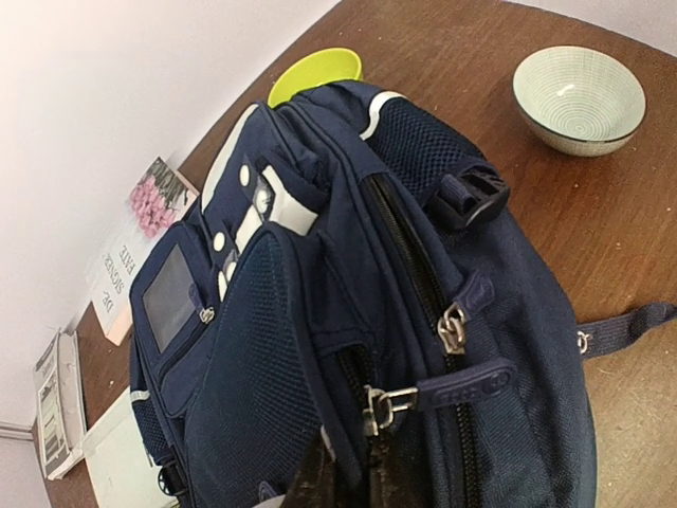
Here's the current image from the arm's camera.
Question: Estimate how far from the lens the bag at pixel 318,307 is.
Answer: Somewhere near 12 centimetres.

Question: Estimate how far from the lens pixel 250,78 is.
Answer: Somewhere near 52 centimetres.

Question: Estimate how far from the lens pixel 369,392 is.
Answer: Somewhere near 9 centimetres.

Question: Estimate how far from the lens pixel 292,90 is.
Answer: Somewhere near 38 centimetres.

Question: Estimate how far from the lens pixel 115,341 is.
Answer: Somewhere near 39 centimetres.

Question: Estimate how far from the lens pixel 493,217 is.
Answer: Somewhere near 16 centimetres.

